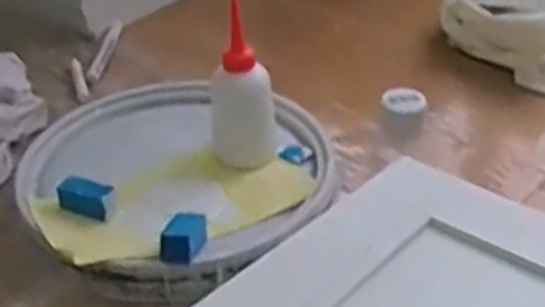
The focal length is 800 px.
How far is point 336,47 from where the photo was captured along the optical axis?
1.18 meters

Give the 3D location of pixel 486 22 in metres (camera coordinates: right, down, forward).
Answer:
(0.249, -0.152, 0.937)

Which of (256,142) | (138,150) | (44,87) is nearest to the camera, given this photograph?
(256,142)

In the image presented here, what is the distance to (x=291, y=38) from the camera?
1171 mm

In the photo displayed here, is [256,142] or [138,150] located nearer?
[256,142]

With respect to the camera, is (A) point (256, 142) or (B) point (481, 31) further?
(B) point (481, 31)

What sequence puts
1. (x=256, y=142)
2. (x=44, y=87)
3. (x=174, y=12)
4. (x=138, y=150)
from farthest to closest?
1. (x=174, y=12)
2. (x=44, y=87)
3. (x=138, y=150)
4. (x=256, y=142)

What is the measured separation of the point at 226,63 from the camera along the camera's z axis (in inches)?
28.35

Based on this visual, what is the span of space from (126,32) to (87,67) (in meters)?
0.09

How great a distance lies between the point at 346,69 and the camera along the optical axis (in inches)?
46.53

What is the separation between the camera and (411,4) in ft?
3.94

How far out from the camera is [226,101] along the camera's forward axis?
2.429 ft

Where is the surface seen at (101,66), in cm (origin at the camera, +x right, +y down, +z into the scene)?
(-20.7, -10.5, 98.0)

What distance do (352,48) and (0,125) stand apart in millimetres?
558

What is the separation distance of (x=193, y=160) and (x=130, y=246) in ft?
0.38

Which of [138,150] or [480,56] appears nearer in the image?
[138,150]

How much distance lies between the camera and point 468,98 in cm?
99.6

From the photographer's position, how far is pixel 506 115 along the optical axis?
950mm

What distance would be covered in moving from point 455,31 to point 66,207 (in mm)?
518

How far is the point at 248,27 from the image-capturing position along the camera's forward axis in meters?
1.15

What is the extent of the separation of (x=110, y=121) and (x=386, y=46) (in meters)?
0.50

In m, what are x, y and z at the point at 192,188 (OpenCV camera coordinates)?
(-0.071, 0.031, 0.711)

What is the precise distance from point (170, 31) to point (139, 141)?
27.4cm
